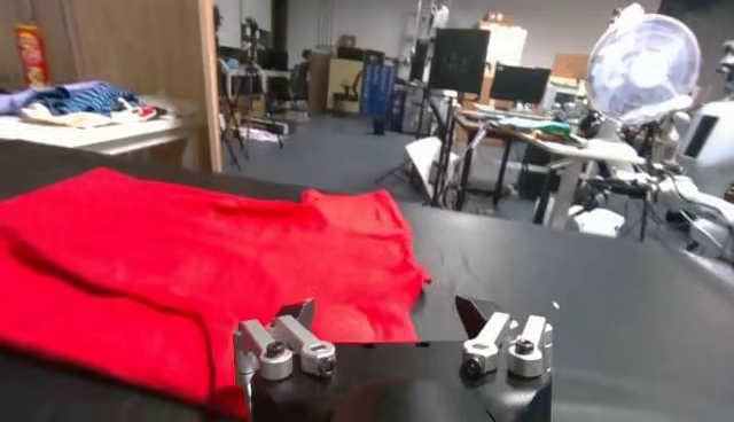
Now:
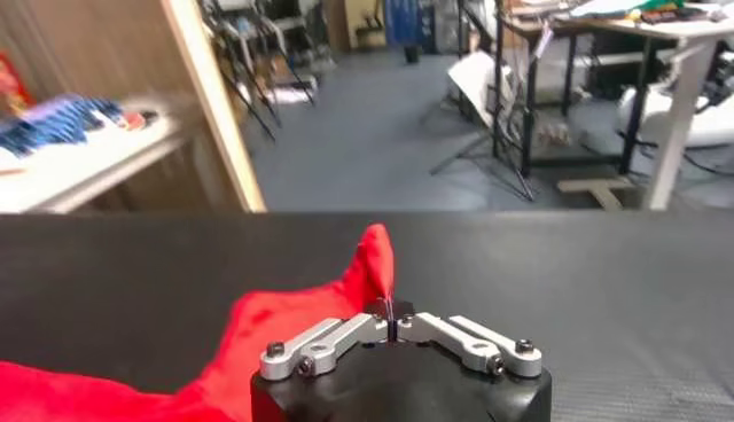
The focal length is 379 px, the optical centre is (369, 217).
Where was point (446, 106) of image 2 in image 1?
[400, 175]
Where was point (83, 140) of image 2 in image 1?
[108, 115]
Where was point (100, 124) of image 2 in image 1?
[122, 107]
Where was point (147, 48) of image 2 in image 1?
[163, 62]
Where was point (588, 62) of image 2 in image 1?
[520, 166]
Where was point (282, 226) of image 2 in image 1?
[269, 187]
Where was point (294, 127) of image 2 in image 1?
[260, 162]
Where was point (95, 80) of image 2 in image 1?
[108, 75]
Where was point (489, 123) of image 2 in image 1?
[430, 193]
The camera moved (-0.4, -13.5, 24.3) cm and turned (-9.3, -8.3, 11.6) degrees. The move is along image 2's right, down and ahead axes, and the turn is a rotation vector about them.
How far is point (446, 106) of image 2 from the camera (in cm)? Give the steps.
In image 1: (400, 175)
Lens distortion: small
Corrected for the turn = (400, 175) rotated by (9.3, 8.3, -11.6) degrees = (442, 98)
Disparity in y = 98 - 106 = -8 px, too small to triangulate
Depth ≈ 332.5 cm
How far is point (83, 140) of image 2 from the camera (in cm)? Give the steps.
In image 1: (108, 115)
Lens distortion: small
Corrected for the turn = (108, 115) rotated by (9.3, 8.3, -11.6) degrees = (153, 106)
Disparity in x = 153 - 83 = 70 px
Pixels from centre = 153 - 369 = -216 px
Depth = (focal length · move right - pixels from centre · move ahead) / disparity = (379 · (-0.4) - (-216) · 24.3) / 70 = (-151.6 - (-5248.8)) / 70 = 5097.2 / 70 = 72.8 cm
